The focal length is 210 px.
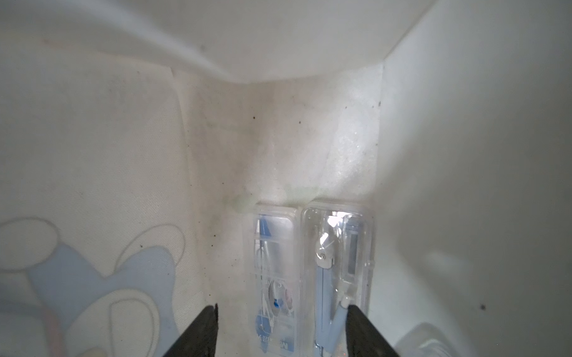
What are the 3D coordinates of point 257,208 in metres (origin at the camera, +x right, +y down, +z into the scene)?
(-0.020, 0.020, 0.146)

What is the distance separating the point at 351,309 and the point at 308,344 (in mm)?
93

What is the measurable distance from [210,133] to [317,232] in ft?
0.318

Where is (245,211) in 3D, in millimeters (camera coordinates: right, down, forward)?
(-29, 23, 150)

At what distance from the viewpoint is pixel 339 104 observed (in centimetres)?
11.8

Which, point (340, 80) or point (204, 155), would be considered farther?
point (204, 155)

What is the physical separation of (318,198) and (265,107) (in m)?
0.062

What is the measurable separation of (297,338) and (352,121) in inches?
5.79

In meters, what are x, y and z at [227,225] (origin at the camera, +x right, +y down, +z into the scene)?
(-0.044, 0.033, 0.156)

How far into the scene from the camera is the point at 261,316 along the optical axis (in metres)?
0.158

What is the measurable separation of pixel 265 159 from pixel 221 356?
0.164 meters

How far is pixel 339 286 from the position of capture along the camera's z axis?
13.9 centimetres

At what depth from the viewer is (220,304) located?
0.168m

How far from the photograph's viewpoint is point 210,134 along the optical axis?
5.86 inches

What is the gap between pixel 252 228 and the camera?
14.9cm

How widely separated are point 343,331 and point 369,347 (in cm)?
8.9

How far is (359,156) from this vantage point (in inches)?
4.67

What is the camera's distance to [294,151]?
132mm

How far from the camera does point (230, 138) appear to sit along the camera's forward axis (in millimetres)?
145
